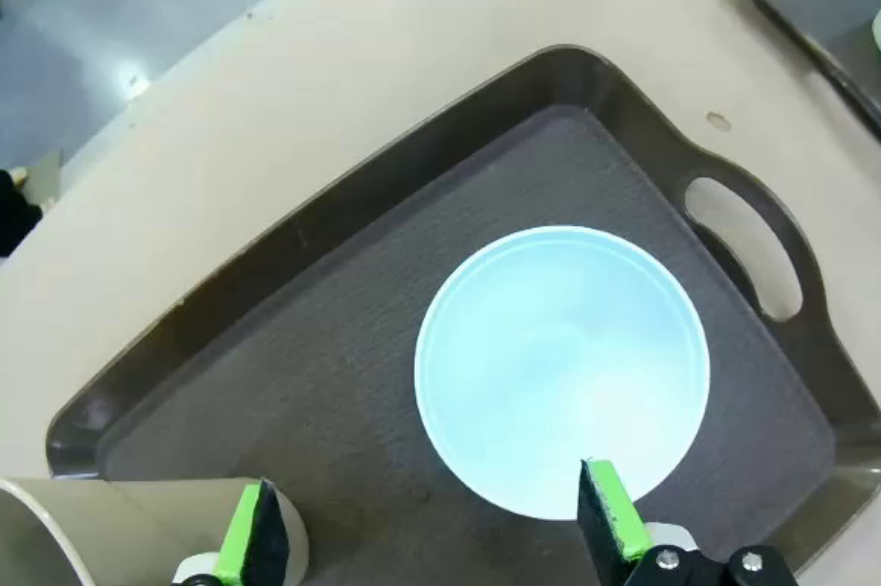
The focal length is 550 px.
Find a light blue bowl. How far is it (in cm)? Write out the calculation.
Pixel: (562, 368)
Edge pixels: (422, 415), (702, 325)
Apparent size = √((702 - 422)² + (415 - 325)²) = 294 px
Actual size ≈ 11.4 cm
Depth = focal length × actual size / apparent size = 550 × 11.4 / 294 = 21.3 cm
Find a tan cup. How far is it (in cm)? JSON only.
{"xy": [67, 541], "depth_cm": 9.7}
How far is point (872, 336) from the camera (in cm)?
25.4
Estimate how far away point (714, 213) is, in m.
0.273
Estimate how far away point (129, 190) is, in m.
0.298
